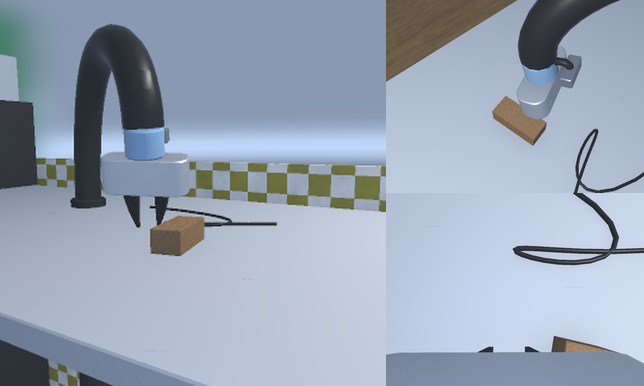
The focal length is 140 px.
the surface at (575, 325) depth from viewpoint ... 6.2 in
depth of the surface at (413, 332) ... 6.1 in
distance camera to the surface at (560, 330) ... 6.2 in
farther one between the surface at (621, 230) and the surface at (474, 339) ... the surface at (621, 230)
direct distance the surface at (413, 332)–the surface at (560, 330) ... 6.6 in
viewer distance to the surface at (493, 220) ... 7.4 in
